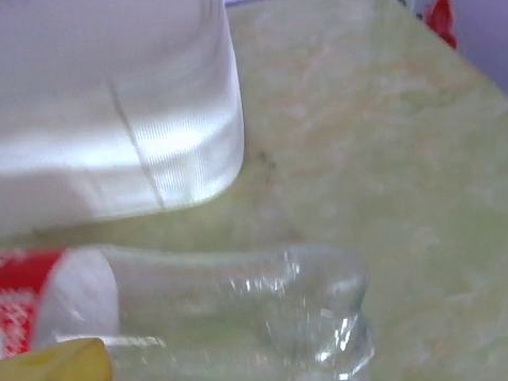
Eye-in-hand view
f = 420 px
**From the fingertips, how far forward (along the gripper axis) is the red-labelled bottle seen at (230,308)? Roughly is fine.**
9 centimetres

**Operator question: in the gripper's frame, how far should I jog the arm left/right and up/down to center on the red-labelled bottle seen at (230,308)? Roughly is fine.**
4 centimetres left; 6 centimetres down

